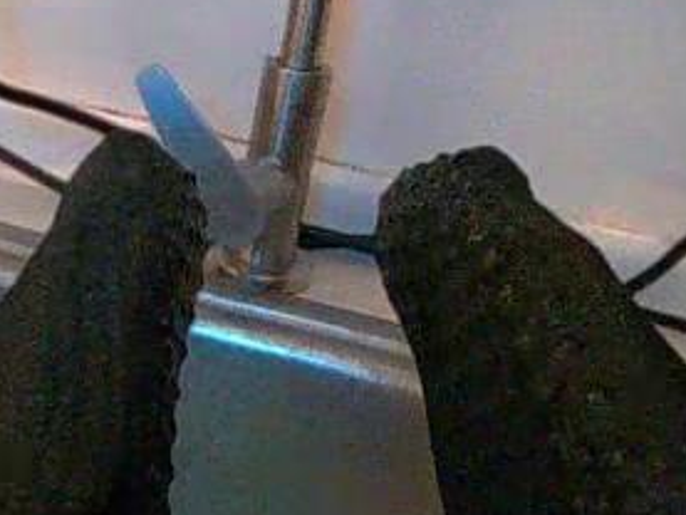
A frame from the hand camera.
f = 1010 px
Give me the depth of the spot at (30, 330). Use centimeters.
7.0 centimeters from the camera.

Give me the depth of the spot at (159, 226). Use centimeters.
8.8 centimeters from the camera.

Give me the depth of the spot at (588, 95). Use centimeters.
41.9 centimeters from the camera.

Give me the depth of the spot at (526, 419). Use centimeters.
7.4 centimeters from the camera.

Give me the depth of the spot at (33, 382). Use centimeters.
6.6 centimeters from the camera.

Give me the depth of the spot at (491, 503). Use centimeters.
7.8 centimeters from the camera.

